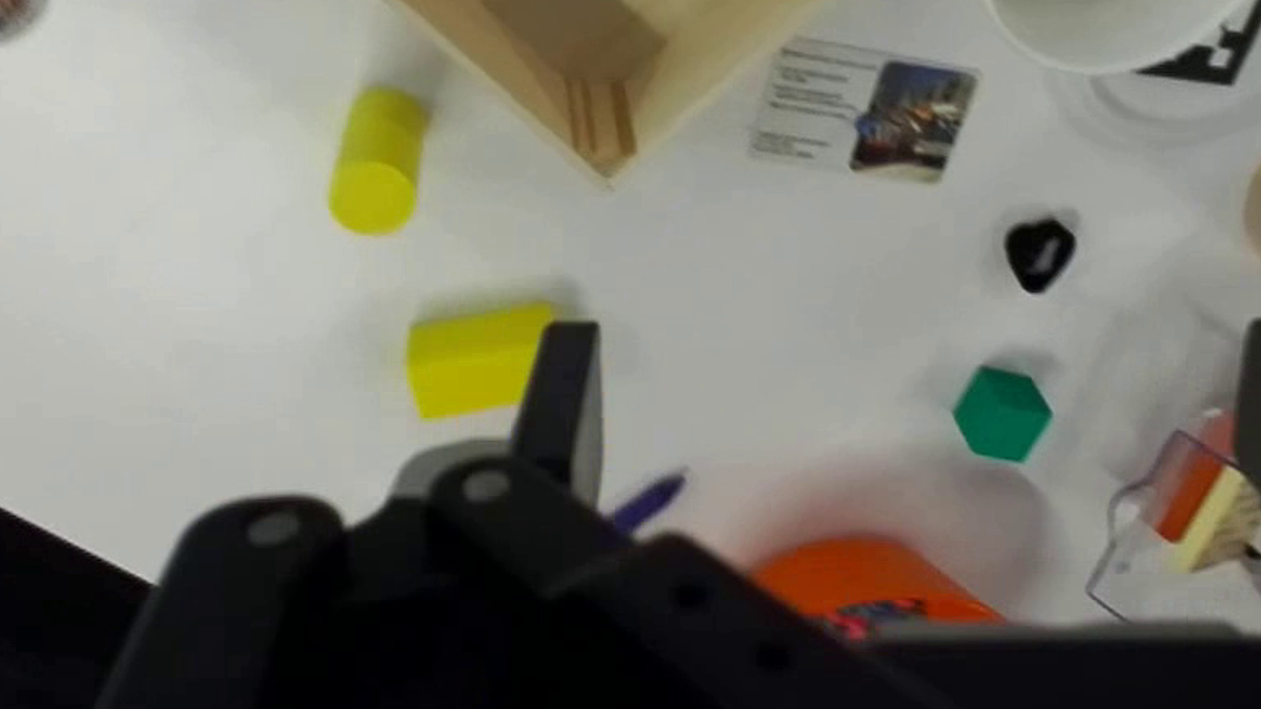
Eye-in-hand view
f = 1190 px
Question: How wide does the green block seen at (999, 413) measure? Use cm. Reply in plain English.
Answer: The span of the green block seen at (999, 413) from edge to edge is 3.8 centimeters.

